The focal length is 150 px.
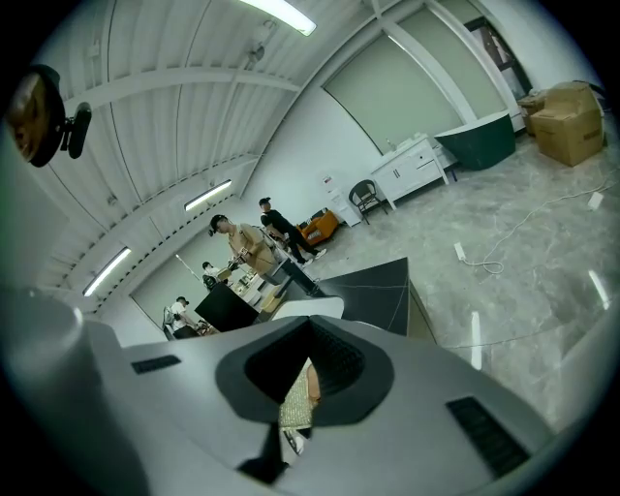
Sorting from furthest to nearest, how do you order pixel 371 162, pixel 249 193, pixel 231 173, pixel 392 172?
1. pixel 249 193
2. pixel 231 173
3. pixel 371 162
4. pixel 392 172

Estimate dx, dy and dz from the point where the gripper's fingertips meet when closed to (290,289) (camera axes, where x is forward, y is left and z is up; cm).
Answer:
(69.6, 10.9, -20.2)

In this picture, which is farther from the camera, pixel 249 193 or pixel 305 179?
pixel 249 193

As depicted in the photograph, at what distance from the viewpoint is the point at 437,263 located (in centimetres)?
103.5

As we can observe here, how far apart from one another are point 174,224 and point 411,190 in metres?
5.24

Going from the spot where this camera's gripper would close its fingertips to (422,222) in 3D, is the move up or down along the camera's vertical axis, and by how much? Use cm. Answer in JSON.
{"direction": "up", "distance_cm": 32.7}

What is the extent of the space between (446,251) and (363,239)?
134.7cm

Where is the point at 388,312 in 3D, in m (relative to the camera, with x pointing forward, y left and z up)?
(0.298, -0.182, -0.159)

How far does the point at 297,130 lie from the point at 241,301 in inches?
132.03

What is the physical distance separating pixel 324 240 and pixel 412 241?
239.6cm

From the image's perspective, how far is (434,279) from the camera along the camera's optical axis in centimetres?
96.4

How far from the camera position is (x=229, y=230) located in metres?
1.63

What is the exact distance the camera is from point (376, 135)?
7.173 feet

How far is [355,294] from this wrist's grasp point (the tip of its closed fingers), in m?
0.37

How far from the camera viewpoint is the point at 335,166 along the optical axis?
111.48 inches

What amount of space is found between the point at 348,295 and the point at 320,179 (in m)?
3.18

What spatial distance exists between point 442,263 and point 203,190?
4.56 m

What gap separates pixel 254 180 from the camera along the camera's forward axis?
4.04 m

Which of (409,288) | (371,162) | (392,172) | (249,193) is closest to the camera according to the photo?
(409,288)

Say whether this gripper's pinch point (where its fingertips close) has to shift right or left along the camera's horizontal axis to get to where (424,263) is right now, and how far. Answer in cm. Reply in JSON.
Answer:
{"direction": "right", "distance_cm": 107.1}

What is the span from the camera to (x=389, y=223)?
6.921 feet

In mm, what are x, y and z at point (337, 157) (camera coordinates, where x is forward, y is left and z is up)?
(2709, -552, 1779)

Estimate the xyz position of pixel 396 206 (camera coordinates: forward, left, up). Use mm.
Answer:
(2322, -1520, 662)

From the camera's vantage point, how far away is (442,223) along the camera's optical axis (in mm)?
1288

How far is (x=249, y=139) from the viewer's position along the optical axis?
8.882 feet

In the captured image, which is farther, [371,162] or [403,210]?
[371,162]

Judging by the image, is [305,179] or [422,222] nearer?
[422,222]
